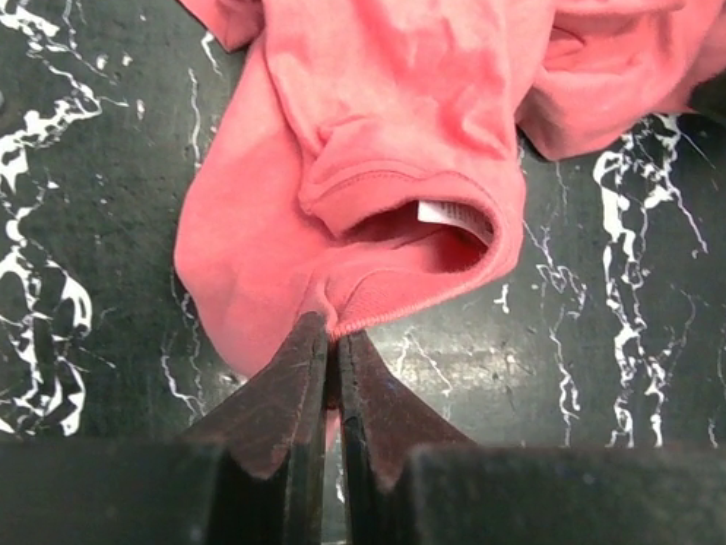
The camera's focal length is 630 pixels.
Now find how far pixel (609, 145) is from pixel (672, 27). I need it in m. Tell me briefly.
Straight-line distance, pixel (672, 27) to pixel (609, 145): 0.069 m.
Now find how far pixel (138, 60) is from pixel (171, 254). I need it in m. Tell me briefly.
Straight-line distance, pixel (171, 254) to pixel (138, 60): 0.097 m.
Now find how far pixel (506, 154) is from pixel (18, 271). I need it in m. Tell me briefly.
Straight-line distance, pixel (18, 271) to pixel (506, 154): 0.235 m.
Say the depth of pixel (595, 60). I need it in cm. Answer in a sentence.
From where the picture was taken, pixel (595, 60) is about 32.7 cm away.
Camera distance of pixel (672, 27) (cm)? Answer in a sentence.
The camera sees pixel (672, 27) at a depth of 33.3 cm.
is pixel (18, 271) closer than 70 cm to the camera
yes
